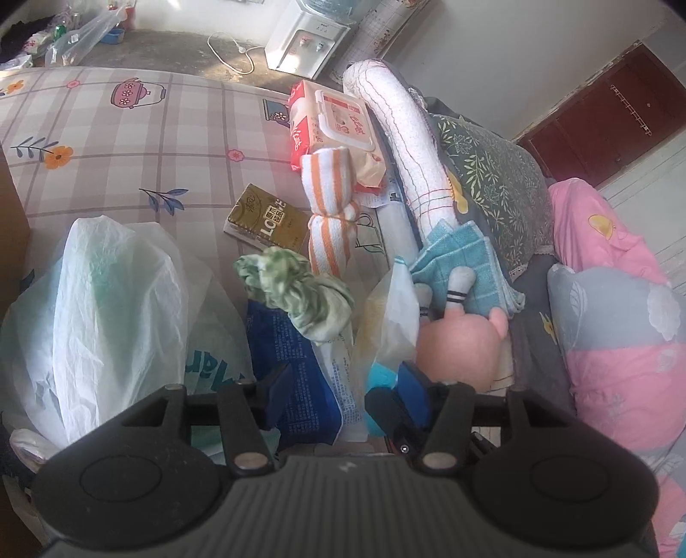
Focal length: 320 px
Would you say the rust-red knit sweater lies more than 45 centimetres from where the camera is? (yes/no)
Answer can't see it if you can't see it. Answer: can't see it
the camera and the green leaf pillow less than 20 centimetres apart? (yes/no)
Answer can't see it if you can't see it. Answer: No
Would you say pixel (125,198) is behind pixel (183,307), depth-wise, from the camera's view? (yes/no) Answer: Yes
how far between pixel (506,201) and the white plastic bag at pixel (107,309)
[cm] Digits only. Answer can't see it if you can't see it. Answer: 50.3
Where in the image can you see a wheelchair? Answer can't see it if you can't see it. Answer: can't see it
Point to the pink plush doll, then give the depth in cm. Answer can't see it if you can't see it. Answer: (463,343), 26.8 centimetres
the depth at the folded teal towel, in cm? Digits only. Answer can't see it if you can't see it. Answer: 29.3
